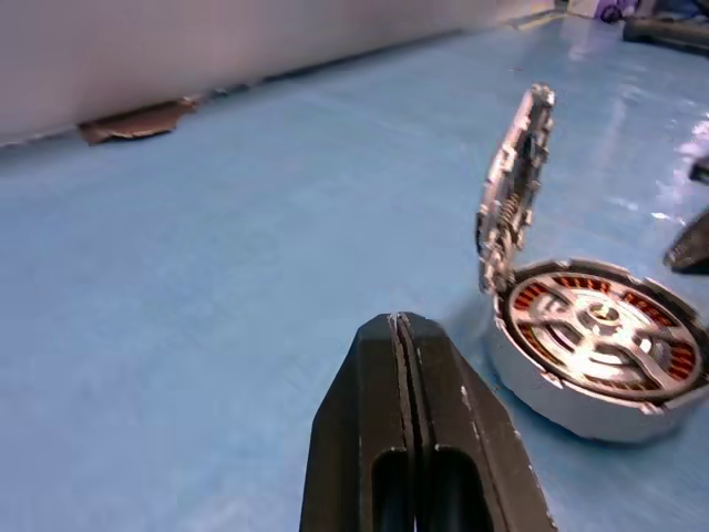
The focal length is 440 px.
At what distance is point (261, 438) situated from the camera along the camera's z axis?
0.615 ft

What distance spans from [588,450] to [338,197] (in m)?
0.245

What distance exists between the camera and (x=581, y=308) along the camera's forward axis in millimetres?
207

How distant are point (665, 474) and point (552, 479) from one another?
0.050 m

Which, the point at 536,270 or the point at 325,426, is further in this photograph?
the point at 536,270

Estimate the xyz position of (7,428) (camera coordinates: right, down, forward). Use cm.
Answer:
(-15.2, 6.9, 18.8)

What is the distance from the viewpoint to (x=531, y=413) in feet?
0.657

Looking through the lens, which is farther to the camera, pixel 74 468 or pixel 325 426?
pixel 74 468

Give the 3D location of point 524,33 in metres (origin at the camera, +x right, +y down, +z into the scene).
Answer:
(0.346, -0.486, 0.884)

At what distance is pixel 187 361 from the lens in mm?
218

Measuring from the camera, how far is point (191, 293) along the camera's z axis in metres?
0.258

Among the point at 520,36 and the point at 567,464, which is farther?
the point at 520,36

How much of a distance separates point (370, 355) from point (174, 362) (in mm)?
170

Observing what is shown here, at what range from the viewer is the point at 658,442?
0.634 ft

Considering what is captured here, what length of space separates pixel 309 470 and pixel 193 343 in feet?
0.596

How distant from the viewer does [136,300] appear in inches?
9.86

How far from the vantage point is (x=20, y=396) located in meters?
0.200
